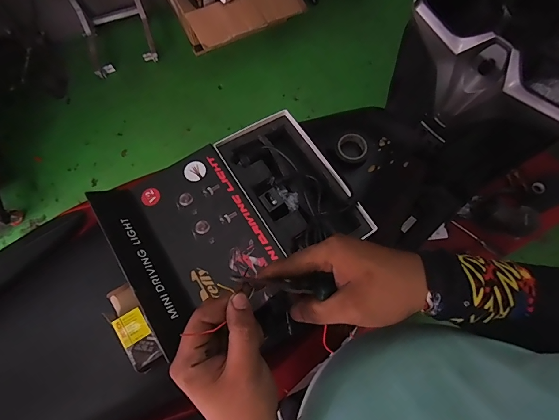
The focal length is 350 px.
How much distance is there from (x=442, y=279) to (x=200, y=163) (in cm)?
32.1

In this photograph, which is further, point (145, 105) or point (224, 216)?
point (145, 105)

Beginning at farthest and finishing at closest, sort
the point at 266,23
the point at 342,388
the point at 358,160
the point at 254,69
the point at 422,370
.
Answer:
the point at 254,69
the point at 266,23
the point at 358,160
the point at 342,388
the point at 422,370

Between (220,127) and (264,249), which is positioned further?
(220,127)

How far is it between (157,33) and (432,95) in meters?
1.609

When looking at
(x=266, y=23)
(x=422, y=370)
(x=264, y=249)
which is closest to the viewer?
(x=422, y=370)

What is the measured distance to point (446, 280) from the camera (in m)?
0.291

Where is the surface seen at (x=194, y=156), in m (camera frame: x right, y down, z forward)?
(-0.115, -0.072, 0.476)

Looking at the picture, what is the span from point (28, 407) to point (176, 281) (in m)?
0.243

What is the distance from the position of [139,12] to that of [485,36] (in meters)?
1.775

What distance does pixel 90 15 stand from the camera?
185.9 cm

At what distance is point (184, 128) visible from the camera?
5.664 ft

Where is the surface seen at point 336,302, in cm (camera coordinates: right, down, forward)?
(4.7, 7.6, 29.0)

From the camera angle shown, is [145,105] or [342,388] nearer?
[342,388]

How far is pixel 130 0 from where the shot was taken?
189.1cm

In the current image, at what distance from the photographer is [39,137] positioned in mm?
1743

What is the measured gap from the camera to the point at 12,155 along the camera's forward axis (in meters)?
1.666

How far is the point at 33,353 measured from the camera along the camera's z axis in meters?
0.474

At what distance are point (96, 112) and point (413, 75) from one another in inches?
61.97

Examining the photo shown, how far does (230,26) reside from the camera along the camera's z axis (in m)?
1.620

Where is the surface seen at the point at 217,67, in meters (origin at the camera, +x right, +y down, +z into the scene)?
(-0.332, -0.757, 1.879)

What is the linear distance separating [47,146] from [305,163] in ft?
5.562

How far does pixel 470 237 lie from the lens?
1.321m
